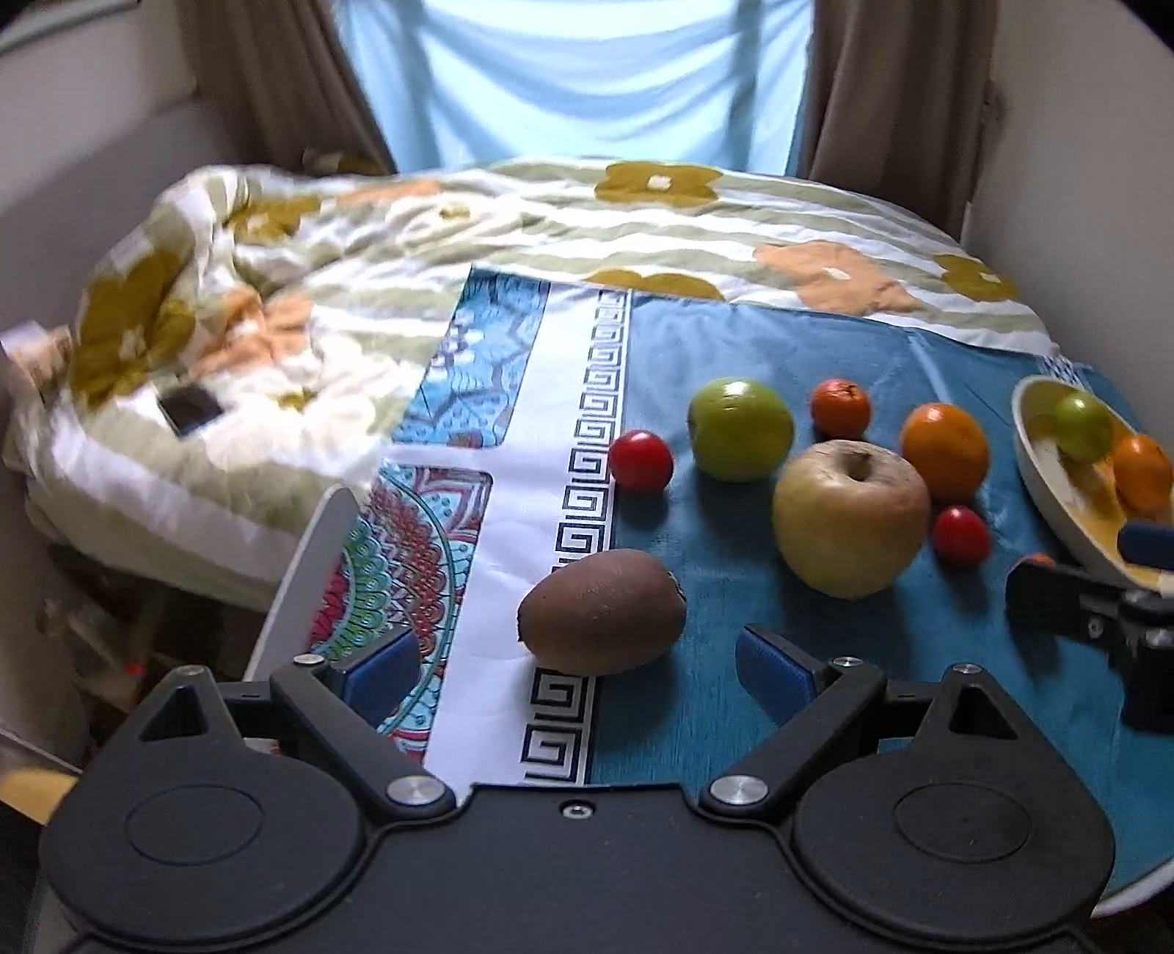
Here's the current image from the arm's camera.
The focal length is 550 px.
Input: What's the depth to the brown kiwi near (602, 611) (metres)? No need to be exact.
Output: Approx. 0.20 metres.
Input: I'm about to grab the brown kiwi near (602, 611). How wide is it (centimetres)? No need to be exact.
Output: Approx. 6 centimetres.
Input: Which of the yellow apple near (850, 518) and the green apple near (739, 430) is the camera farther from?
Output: The green apple.
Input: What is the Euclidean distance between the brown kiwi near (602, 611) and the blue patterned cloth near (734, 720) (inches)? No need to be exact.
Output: Approx. 3 inches.
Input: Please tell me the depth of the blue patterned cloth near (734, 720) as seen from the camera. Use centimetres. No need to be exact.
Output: Approx. 20 centimetres.
